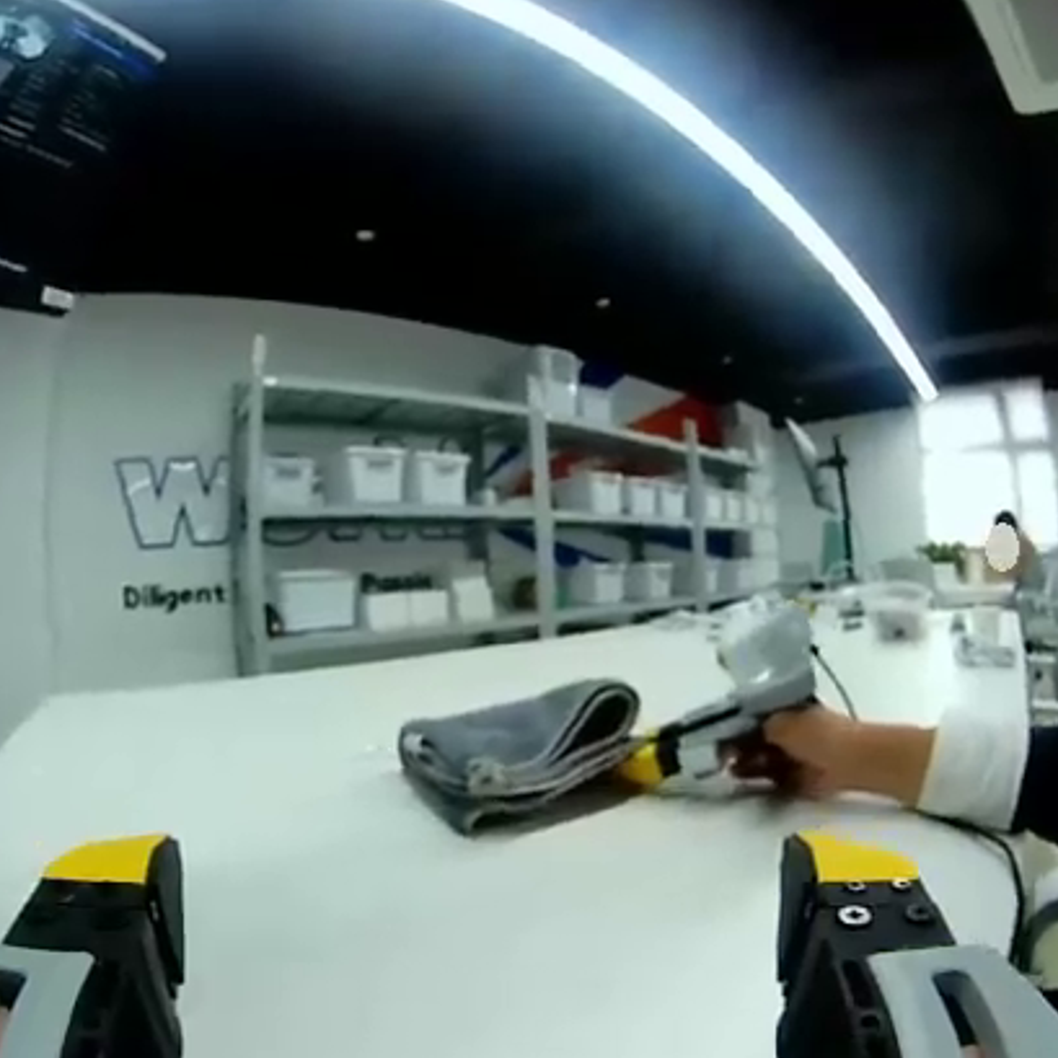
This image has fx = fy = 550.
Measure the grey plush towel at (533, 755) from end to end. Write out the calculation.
Actual size ≈ 17.8 cm
Opposite edges: (417, 783), (628, 733)
Size in the image = √((628 − 417)² + (783 − 733)²) = 217 px
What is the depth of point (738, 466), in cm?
453.7
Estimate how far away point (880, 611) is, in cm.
99.5
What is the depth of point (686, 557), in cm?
425.2
